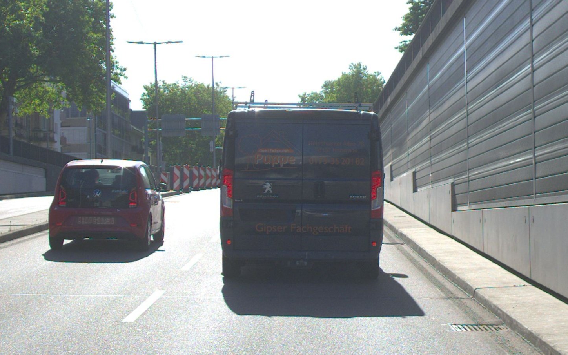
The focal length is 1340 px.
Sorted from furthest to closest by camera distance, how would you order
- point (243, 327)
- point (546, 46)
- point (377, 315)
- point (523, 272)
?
point (523, 272) → point (546, 46) → point (377, 315) → point (243, 327)

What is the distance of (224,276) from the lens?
1784 centimetres

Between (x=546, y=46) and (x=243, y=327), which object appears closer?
(x=243, y=327)

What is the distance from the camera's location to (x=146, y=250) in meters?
22.0

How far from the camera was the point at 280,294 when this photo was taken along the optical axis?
1547 cm

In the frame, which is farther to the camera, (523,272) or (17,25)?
(17,25)

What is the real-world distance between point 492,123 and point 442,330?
7488 mm

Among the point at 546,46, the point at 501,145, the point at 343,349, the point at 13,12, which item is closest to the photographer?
the point at 343,349

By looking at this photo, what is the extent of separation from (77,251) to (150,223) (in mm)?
1404

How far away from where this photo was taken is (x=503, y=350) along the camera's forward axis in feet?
36.0

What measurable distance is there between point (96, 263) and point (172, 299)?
4674mm

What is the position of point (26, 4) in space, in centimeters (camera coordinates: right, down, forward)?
(-1369, -914, 7181)

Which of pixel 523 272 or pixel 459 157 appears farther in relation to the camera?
pixel 459 157

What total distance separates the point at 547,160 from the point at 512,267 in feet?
11.0

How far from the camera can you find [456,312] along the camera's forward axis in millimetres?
13772

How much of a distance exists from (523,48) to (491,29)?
289 centimetres

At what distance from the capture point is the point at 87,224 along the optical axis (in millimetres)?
20996

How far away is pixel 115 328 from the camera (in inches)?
481

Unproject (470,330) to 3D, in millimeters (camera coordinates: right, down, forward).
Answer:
(1713, 1405, 12321)

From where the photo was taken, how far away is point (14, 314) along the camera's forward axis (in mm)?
13273

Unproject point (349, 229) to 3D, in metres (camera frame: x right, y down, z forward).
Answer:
(0.78, 0.61, 16.04)

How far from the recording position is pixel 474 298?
49.8 feet

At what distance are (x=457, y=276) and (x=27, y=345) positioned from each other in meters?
7.78
